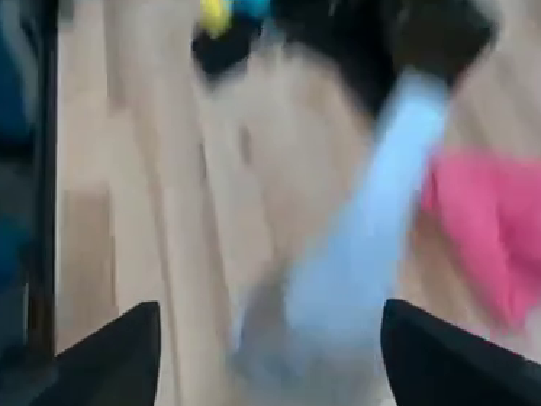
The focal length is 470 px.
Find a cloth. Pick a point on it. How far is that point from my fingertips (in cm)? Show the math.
Where the fingertips would meet: pixel (277, 324), depth ~ 10.9 cm
Cloth: pixel (527, 213), depth ~ 37.0 cm
Ahead = object depth - fingertip depth = 37.0 - 10.9 = 26.1 cm
Right of the fingertips ~ 22.4 cm
Down from the fingertips ~ -4.3 cm
Distance = sqrt(ahead**2 + right**2 + down**2) = sqrt(26.1**2 + 22.4**2 + (-4.3)**2) = 34.7 cm
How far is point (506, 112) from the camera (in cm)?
45.7
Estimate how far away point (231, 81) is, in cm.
48.9
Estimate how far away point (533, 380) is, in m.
0.067
